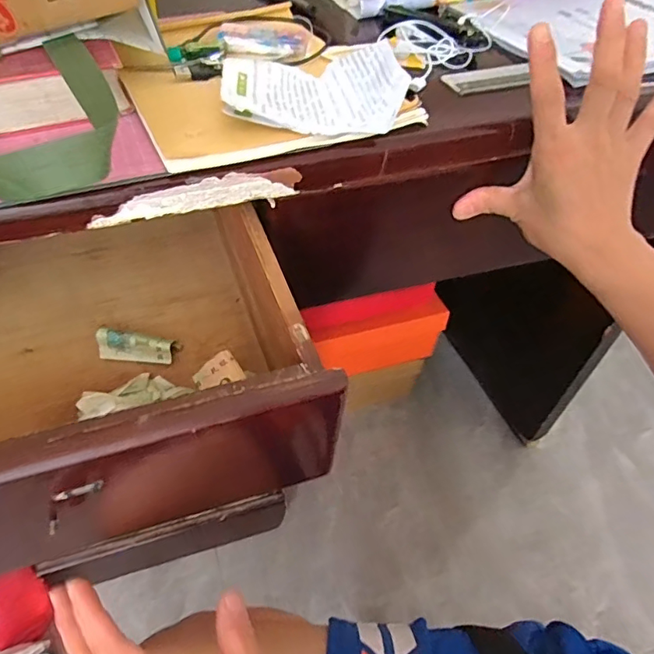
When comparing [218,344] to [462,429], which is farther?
[462,429]

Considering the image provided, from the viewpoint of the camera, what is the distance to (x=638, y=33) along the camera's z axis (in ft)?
1.213

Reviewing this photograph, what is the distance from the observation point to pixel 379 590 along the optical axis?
2.614 ft

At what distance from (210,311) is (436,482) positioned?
658 mm

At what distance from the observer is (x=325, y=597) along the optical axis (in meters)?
0.787

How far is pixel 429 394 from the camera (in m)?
1.051

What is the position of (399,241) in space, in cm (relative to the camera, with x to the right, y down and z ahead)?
(14.1, -16.7, 102.4)

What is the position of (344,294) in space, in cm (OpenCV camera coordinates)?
(3.4, -6.6, 109.6)

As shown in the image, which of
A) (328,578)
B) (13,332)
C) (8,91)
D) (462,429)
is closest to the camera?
(8,91)

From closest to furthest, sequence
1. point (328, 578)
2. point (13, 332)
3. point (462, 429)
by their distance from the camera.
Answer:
point (13, 332)
point (328, 578)
point (462, 429)

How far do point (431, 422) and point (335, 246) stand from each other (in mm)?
412

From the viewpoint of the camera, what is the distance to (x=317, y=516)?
0.860 meters

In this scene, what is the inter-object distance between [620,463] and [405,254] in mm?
583

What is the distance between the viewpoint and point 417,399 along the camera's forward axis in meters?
1.042

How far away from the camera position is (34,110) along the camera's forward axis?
33.7 cm

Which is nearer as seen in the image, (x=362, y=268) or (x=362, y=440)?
(x=362, y=440)

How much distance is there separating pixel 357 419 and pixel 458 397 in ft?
0.791

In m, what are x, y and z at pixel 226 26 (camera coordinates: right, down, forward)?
(-0.094, -0.276, 0.469)

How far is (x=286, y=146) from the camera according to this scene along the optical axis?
0.337m

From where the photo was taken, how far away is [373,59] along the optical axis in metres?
0.360

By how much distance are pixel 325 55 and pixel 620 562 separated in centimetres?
90.3

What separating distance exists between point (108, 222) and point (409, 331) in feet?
2.197
